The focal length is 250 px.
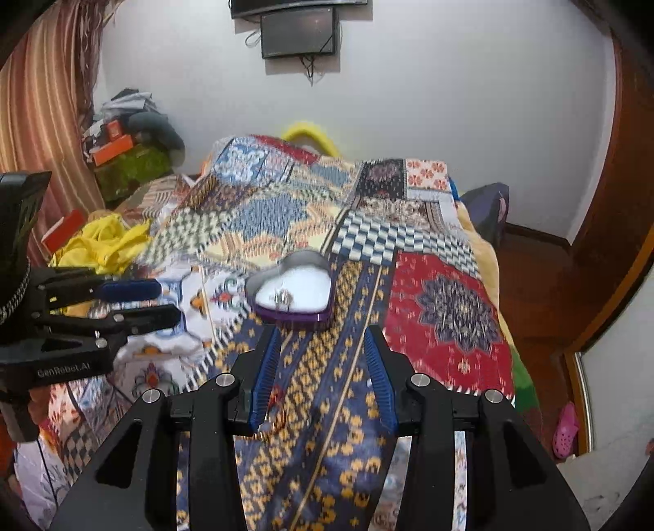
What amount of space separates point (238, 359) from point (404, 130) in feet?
4.658

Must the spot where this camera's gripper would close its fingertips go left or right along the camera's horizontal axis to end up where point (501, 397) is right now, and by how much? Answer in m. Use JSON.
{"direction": "right", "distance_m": 0.059}

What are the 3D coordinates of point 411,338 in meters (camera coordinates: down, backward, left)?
(0.067, -0.233, -0.091)

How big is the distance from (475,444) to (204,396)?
0.087 m

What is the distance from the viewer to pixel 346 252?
0.339 metres

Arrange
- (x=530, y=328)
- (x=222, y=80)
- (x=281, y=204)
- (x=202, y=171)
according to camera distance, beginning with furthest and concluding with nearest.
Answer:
1. (x=222, y=80)
2. (x=530, y=328)
3. (x=202, y=171)
4. (x=281, y=204)

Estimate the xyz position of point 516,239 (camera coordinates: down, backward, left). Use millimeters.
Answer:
(-212, -1365, -1387)

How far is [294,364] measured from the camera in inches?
8.82

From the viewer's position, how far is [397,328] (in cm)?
24.3

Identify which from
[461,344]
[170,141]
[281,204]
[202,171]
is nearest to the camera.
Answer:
[461,344]

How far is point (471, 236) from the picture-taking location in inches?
18.42

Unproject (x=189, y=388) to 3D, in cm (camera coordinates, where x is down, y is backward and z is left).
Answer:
(11.2, -19.7, 12.3)

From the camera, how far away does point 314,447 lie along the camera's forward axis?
0.162 metres

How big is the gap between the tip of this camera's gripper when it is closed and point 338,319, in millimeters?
136

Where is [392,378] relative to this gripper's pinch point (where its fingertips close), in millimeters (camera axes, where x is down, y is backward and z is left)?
(1, 50, -24)

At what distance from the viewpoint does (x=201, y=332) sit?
0.823ft

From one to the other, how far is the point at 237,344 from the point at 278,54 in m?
1.359

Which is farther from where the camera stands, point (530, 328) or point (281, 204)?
point (530, 328)

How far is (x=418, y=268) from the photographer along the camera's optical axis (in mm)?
310

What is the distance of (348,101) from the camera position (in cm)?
112.2

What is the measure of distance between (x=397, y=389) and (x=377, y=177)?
692 mm

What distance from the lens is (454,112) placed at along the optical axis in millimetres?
1008

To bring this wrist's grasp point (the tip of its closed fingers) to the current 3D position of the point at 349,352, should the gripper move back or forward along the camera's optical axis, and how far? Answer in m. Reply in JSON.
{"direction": "forward", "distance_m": 0.100}

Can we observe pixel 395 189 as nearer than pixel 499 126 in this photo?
Yes

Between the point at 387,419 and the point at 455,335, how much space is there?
0.650 ft

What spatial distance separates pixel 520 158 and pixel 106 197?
274.0cm

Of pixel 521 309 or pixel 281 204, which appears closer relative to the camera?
pixel 281 204
